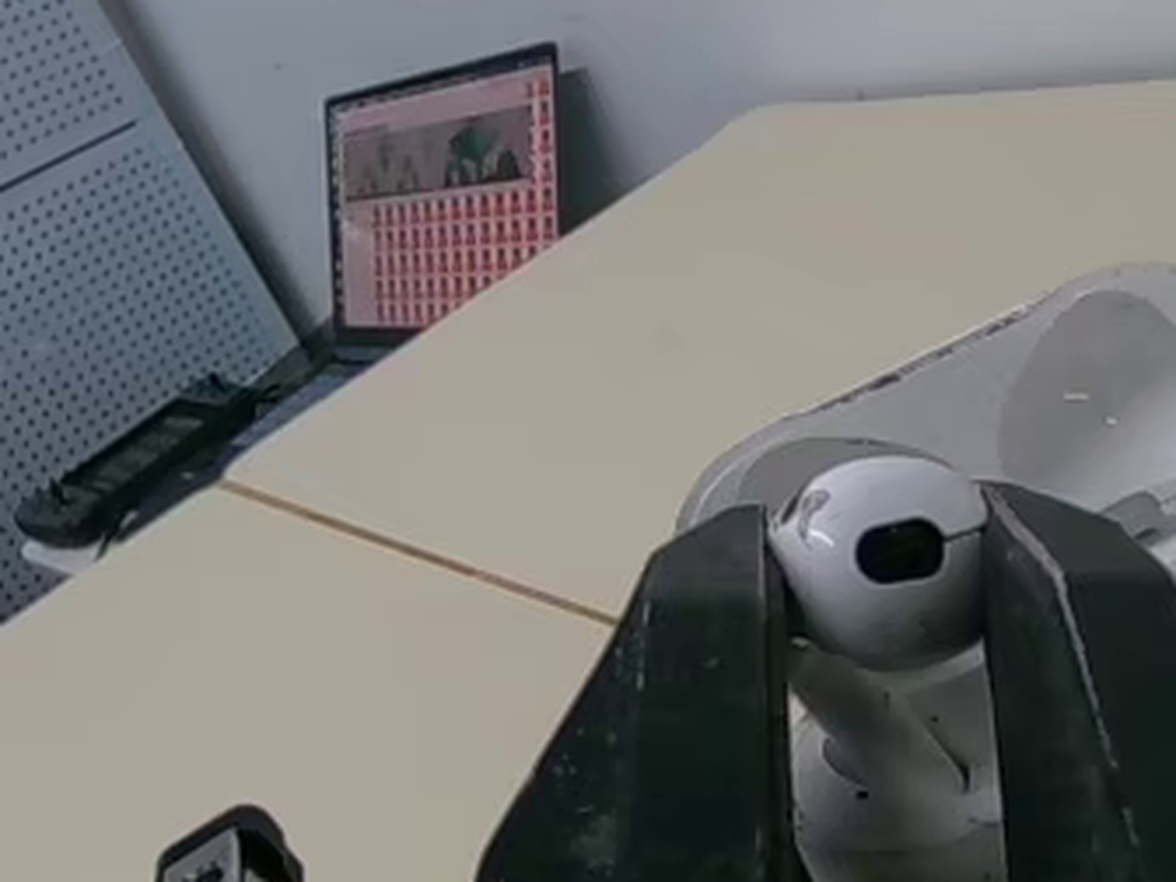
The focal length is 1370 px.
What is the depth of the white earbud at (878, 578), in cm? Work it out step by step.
Real size ≈ 1.5 cm
Opposite edges: (878, 456), (878, 666)
Apparent size = 666 − 456 = 210 px
Depth = focal length × real size ÷ apparent size = 1370 × 1.5 ÷ 210 = 9.8 cm
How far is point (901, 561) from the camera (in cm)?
9.5
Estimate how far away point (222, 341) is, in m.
1.317
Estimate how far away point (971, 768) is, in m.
0.105
